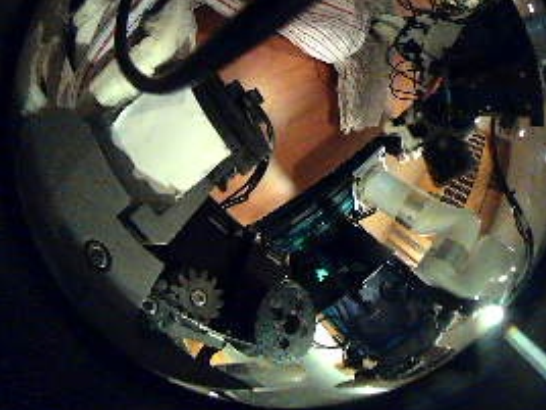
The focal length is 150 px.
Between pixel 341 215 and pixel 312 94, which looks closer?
pixel 312 94

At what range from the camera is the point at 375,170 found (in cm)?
33.9

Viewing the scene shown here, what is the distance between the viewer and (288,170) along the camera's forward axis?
0.180 m

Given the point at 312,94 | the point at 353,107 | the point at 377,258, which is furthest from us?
the point at 377,258

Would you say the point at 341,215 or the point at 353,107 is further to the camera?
the point at 341,215

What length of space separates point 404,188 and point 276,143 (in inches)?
12.87

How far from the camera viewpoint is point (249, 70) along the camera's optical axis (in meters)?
0.092

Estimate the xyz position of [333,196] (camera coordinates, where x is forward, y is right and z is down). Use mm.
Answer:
(353, 137, -12)

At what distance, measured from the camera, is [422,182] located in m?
3.347

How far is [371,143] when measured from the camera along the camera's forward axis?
1.099ft

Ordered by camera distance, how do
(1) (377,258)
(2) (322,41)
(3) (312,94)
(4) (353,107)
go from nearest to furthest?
1. (2) (322,41)
2. (3) (312,94)
3. (4) (353,107)
4. (1) (377,258)

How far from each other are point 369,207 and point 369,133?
32.2cm

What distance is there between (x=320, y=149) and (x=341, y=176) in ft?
0.615

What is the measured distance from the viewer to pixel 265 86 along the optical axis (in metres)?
0.106

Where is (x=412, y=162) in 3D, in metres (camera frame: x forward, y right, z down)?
(2.350, 2.803, -0.536)

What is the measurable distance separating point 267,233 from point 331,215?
0.553ft

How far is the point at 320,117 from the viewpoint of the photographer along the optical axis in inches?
5.78

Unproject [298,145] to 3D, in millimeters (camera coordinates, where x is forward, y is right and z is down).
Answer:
(162, 28, -64)

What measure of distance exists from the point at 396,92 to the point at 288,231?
358mm

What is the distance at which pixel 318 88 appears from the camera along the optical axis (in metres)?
0.122

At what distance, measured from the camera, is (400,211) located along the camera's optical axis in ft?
0.953

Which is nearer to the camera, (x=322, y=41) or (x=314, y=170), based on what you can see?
(x=322, y=41)

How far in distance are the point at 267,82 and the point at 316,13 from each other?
0.081 m
